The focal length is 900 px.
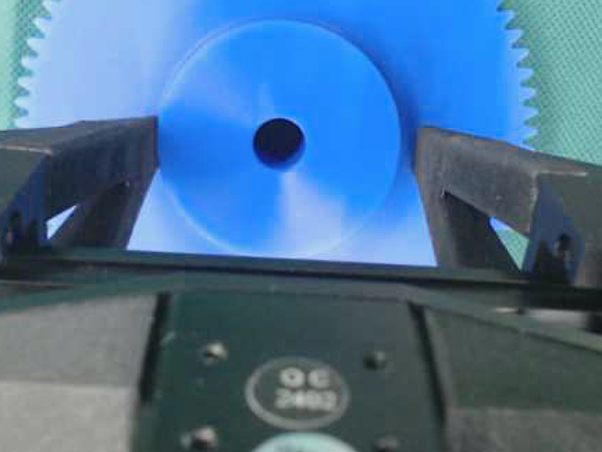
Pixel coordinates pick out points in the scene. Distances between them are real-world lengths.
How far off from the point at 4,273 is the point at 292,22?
0.314 ft

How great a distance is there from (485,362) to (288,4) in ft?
0.396

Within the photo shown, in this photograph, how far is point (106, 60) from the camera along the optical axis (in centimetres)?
19.5

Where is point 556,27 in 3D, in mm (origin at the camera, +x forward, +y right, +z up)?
(214, 61, 47)

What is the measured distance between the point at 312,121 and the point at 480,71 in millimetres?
39

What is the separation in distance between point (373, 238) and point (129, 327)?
118 mm

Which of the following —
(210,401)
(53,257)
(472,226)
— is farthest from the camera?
(472,226)

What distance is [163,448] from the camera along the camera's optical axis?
77 millimetres

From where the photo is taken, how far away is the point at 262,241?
0.200 m

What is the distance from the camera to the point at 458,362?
0.302 ft

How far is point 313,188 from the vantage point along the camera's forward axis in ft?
0.652

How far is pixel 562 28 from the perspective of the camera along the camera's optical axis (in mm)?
214

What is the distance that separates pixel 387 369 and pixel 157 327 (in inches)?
0.96

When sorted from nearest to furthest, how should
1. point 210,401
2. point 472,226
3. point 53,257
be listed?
1. point 210,401
2. point 53,257
3. point 472,226

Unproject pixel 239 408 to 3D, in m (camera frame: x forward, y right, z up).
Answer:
(0.082, -0.006, -0.016)

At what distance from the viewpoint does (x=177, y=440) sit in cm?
7.8

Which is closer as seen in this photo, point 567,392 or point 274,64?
point 567,392

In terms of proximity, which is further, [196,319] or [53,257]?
[53,257]

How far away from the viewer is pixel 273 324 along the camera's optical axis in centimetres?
9.3

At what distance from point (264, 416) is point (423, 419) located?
1.4cm

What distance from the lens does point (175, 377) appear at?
0.279 ft

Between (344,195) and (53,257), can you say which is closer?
(53,257)

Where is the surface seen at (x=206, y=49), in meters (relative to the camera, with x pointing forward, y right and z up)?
(0.192, -0.020, 0.038)
